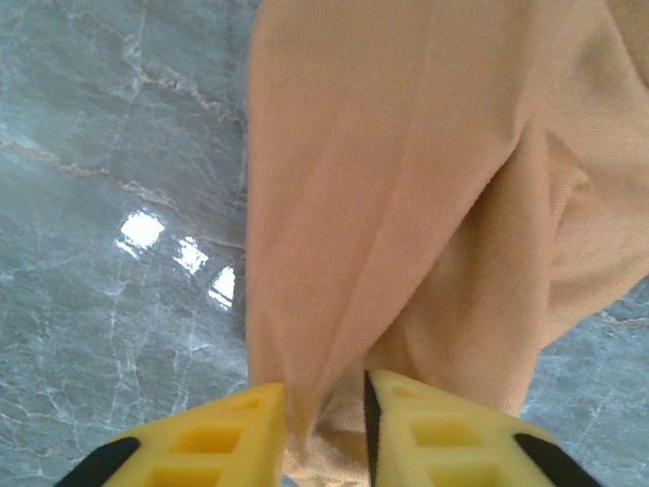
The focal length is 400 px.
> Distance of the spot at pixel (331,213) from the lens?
~0.091 meters
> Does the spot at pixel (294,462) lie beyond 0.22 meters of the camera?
no
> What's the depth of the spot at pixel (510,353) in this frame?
~0.095 meters
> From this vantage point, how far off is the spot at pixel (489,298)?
~0.093 meters
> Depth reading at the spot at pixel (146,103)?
~0.092 meters
